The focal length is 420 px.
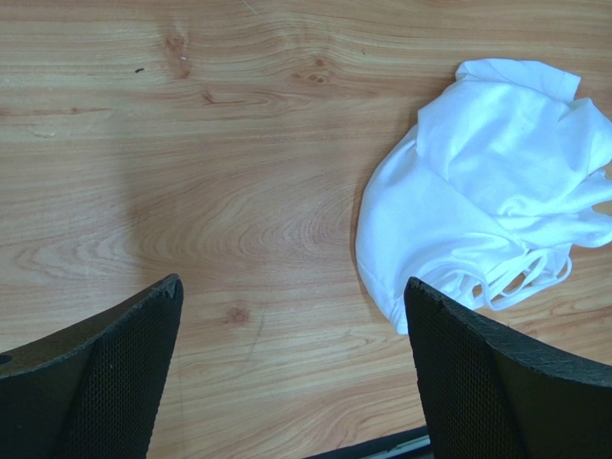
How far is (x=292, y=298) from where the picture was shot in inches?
11.30

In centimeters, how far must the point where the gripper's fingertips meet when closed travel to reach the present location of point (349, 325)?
16.6

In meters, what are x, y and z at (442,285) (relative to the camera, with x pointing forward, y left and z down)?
(0.288, -0.094, 0.039)

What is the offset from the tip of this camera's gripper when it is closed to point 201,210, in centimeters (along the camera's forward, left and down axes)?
(11.2, 6.1, -3.3)

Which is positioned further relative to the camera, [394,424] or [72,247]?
[394,424]

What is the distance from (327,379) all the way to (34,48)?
11.01 inches

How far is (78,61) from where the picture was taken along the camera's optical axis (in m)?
0.231

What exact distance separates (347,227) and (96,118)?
17.4 cm

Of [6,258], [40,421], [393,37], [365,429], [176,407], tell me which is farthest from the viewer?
[365,429]

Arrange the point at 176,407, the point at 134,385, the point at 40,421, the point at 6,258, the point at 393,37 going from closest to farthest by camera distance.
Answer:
the point at 40,421 → the point at 134,385 → the point at 6,258 → the point at 176,407 → the point at 393,37

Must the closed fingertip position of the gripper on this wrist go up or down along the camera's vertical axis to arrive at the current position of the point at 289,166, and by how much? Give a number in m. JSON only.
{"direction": "up", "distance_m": 0.062}

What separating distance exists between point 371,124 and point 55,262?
8.73 inches

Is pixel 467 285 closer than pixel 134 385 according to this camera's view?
No

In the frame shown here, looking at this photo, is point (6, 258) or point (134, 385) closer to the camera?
point (134, 385)

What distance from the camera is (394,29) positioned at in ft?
0.960

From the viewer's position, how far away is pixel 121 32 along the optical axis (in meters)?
0.237

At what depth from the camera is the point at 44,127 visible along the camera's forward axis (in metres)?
0.229

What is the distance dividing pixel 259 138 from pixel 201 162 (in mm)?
41

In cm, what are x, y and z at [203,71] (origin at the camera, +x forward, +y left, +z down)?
(25.4, 6.4, -9.7)

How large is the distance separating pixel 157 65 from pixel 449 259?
0.735 ft

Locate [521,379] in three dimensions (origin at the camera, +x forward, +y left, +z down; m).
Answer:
(0.073, -0.038, 0.027)

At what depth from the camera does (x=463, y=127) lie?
284 mm

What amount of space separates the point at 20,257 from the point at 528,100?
343 mm

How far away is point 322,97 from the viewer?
280 millimetres

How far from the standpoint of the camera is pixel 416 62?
0.301 metres

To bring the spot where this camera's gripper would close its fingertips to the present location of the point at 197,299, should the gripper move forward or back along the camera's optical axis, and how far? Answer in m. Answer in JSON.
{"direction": "forward", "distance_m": 0.117}

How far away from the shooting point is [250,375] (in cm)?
28.3
